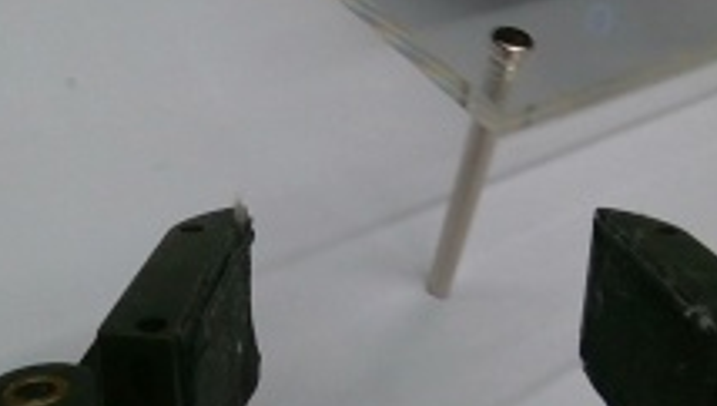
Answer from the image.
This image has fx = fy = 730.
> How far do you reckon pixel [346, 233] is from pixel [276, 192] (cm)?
approx. 2.1 cm
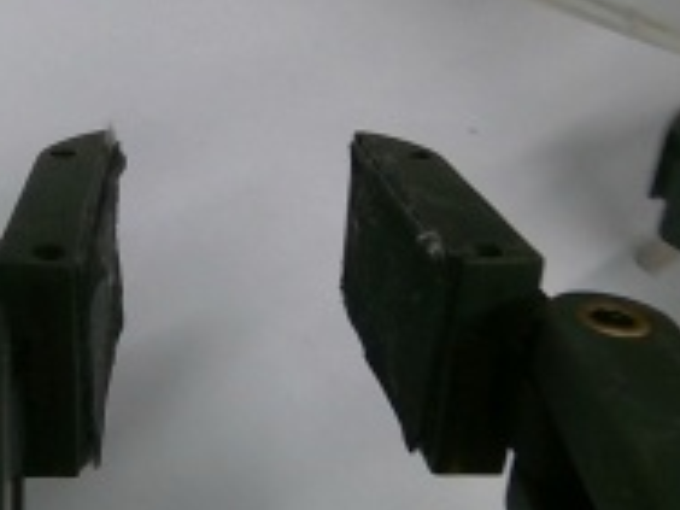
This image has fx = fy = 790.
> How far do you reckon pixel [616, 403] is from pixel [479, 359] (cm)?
approx. 1.6 cm
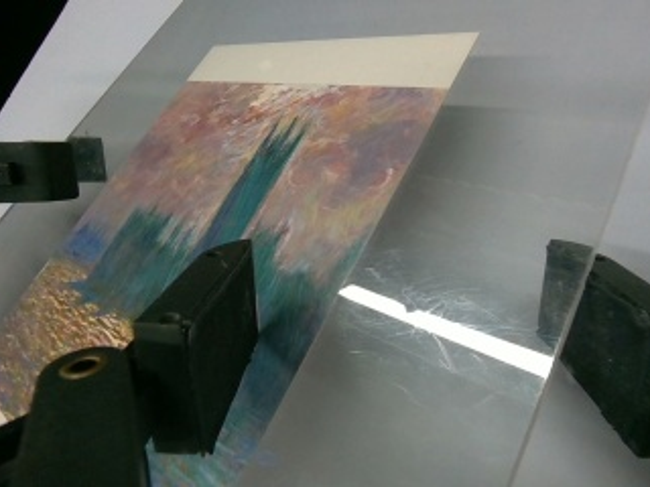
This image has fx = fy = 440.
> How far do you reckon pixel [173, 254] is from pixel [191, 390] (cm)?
approx. 7.7 cm
